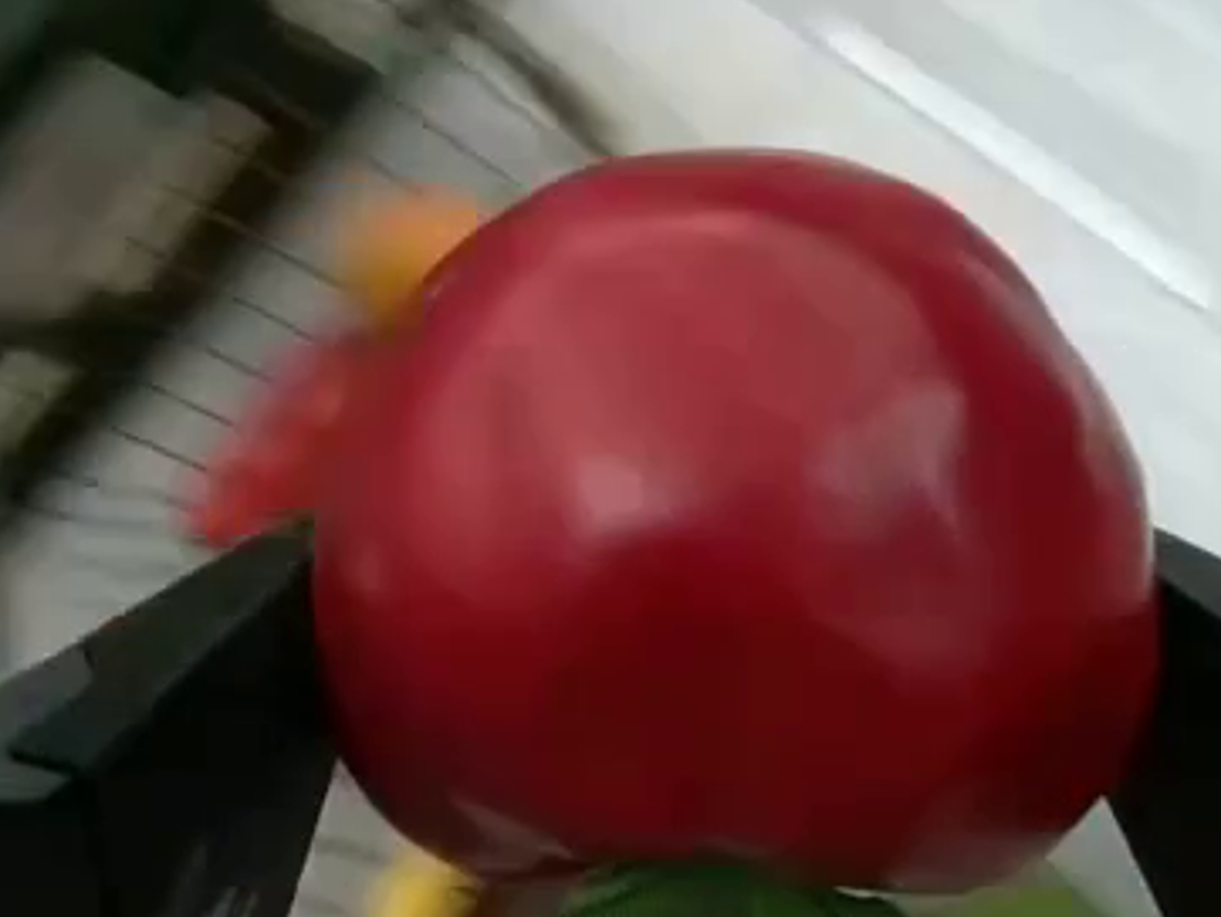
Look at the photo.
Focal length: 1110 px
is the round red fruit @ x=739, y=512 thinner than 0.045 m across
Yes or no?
no

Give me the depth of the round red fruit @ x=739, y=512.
72 mm

